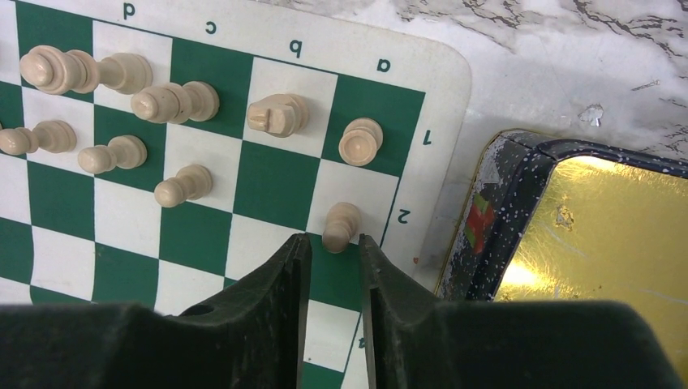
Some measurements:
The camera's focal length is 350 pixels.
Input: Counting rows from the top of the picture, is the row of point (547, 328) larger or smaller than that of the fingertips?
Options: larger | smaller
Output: larger
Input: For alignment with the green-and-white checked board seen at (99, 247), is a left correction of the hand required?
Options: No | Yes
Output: Yes
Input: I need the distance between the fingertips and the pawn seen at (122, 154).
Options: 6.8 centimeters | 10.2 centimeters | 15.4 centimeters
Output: 10.2 centimeters
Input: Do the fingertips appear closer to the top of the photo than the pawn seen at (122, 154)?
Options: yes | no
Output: no
